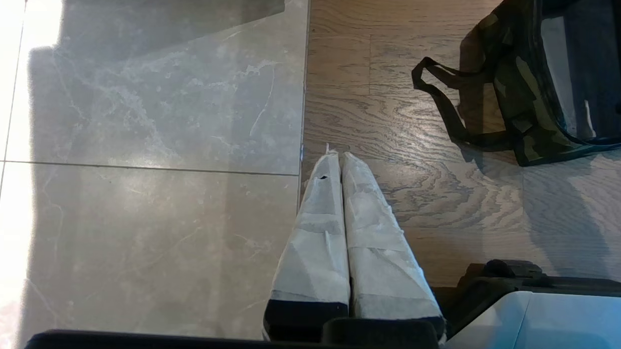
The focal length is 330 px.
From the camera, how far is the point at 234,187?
0.605 metres

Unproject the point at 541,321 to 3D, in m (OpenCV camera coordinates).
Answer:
(0.250, 0.159, 0.337)

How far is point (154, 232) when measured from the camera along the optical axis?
598 millimetres

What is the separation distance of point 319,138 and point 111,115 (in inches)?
16.20

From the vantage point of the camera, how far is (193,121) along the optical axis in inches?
24.54

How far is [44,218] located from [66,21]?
0.398 m

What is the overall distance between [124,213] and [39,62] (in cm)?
35.8

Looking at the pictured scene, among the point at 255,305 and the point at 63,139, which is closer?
the point at 255,305

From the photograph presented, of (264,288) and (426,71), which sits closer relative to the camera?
(264,288)

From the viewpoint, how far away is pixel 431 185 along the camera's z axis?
0.602 metres

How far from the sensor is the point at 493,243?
58.7 cm

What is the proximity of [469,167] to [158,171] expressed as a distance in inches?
23.30

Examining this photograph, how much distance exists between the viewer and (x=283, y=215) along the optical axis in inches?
23.54

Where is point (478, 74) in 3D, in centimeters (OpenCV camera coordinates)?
(32.8, -19.4, 61.7)

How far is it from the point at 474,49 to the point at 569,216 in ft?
1.191

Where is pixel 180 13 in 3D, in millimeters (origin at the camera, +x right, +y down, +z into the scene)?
(-260, -326, 653)

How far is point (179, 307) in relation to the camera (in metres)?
0.583

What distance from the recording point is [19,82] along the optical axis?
2.112ft

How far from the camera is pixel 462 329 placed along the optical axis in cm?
34.4

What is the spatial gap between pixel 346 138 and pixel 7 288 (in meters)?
0.712

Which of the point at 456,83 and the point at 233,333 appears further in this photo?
the point at 456,83
